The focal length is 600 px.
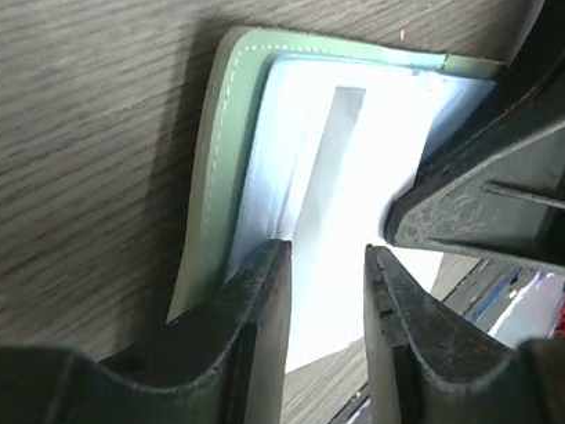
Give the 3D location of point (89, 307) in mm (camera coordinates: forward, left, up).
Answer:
(119, 37, -18)

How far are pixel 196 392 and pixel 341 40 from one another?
0.344 feet

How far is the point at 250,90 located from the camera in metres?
0.120

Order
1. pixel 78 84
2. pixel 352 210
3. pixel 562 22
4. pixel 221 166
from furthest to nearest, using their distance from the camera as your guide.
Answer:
1. pixel 562 22
2. pixel 352 210
3. pixel 221 166
4. pixel 78 84

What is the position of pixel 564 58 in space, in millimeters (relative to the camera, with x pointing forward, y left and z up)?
(194, -97, 52)

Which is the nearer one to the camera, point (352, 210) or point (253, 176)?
point (253, 176)

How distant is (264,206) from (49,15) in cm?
6.9

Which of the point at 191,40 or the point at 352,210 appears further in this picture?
the point at 352,210

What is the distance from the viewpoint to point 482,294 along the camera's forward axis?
0.381 metres

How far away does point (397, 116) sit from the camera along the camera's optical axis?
165 mm

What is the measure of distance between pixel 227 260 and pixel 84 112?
5.6 centimetres

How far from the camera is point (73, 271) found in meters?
0.112

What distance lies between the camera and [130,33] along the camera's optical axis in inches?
3.81

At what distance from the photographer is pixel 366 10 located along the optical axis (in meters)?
0.142

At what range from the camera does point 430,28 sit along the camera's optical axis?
0.171m

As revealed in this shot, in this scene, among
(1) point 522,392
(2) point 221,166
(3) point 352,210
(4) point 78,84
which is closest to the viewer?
(1) point 522,392

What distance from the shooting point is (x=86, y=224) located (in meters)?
0.109

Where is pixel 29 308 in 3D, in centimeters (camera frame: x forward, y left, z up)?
(10.8, 4.4, -1.7)

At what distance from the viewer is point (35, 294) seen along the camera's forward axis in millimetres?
108

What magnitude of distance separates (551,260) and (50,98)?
0.177m

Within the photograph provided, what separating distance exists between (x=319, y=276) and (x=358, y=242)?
0.016 m

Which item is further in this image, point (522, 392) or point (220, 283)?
point (220, 283)

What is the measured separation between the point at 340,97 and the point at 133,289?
0.065 metres
